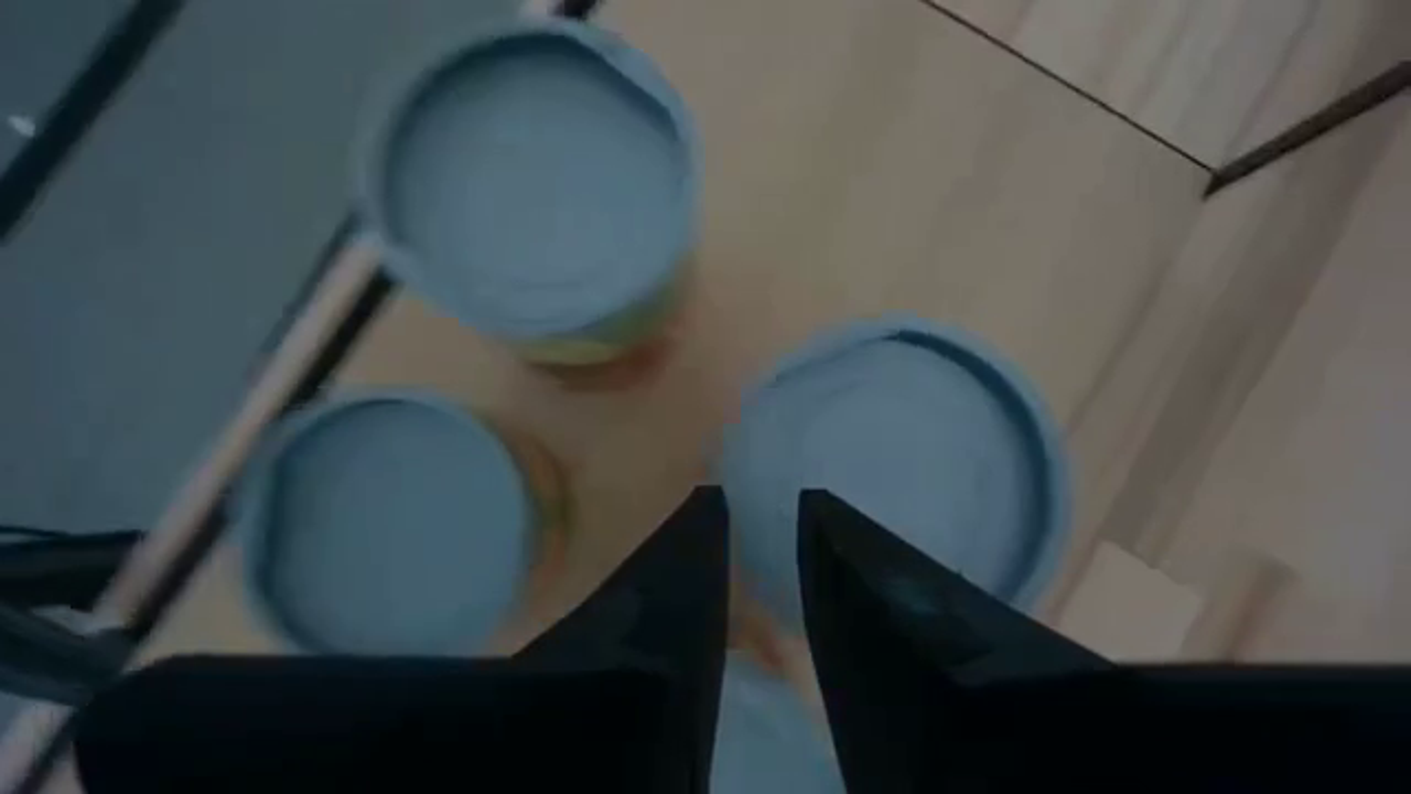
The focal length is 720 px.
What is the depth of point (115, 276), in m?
1.135
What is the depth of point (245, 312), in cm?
113.0
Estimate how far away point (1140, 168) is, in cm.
22.6
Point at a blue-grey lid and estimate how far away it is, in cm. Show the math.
Pixel: (384, 508)
Opposite edges: (237, 522), (532, 522)
Apparent size = 532 - 237 = 295 px
Physical size: about 6.5 cm
Depth = focal length * physical size / apparent size = 720 * 6.5 / 295 = 15.9 cm
